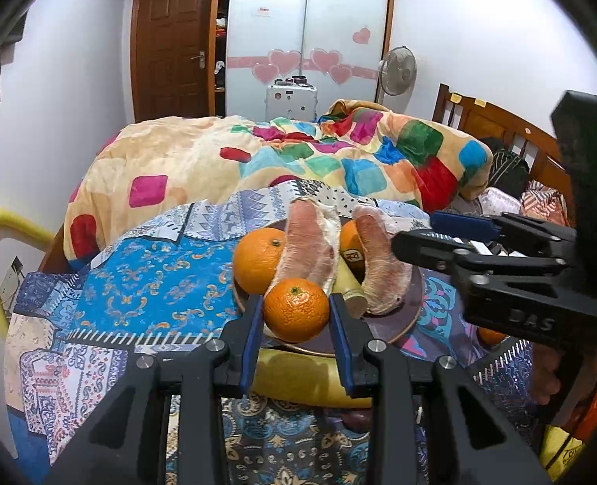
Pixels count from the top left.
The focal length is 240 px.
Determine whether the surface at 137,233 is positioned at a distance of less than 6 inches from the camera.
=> No
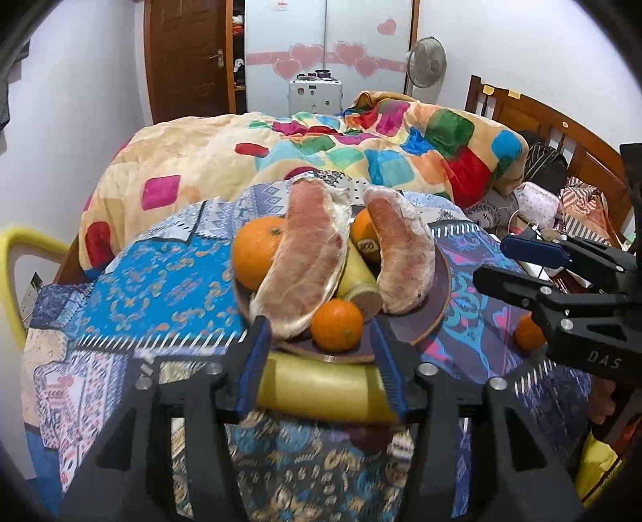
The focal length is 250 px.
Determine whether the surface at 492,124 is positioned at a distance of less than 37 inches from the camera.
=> Yes
